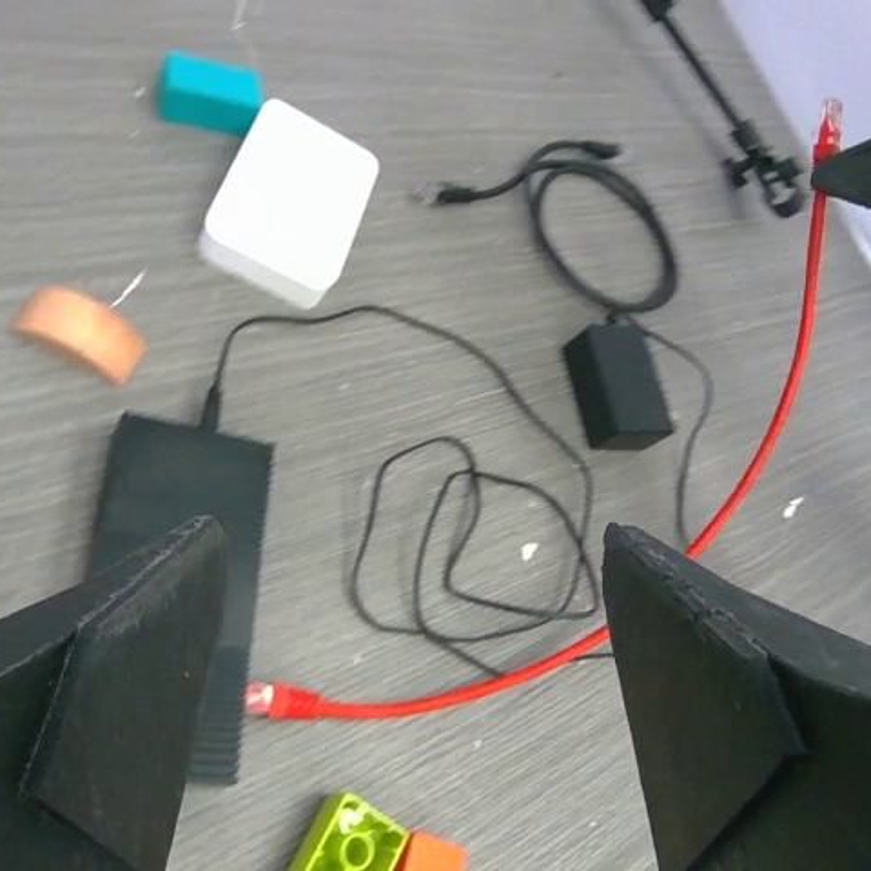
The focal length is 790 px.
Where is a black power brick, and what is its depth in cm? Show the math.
Location: (621, 403)
Endpoints: (599, 326), (634, 449)
Size in the image = √((634 − 599)² + (449 − 326)²) = 128 px
Actual size ≈ 7.7 cm
Depth = focal length × actual size ÷ size in the image = 790 × 7.7 ÷ 128 = 47.5 cm
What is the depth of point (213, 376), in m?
0.37
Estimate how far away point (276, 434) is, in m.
0.38
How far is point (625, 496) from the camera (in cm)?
47.0
